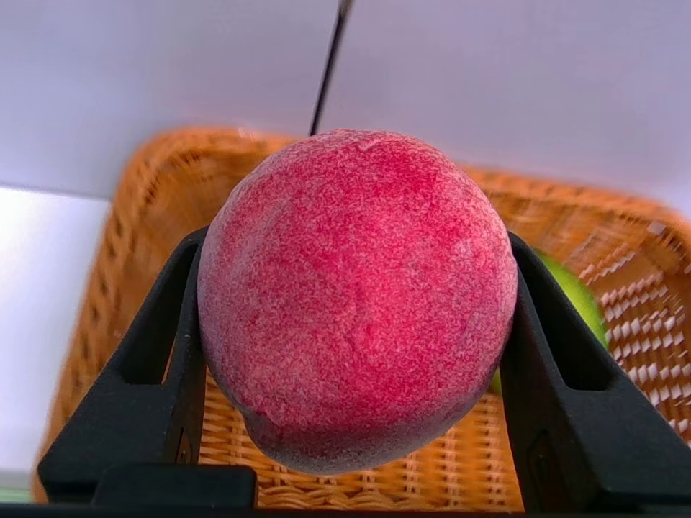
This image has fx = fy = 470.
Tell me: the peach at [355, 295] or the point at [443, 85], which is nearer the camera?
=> The peach at [355, 295]
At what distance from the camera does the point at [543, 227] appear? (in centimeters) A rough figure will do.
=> Approx. 27 cm
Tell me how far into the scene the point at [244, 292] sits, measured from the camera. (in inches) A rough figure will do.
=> Approx. 4 in
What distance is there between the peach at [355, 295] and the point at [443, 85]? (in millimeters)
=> Approx. 155 mm
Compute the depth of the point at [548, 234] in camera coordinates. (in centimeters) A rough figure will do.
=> Approx. 27 cm
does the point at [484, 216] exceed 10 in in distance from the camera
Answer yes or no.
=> No
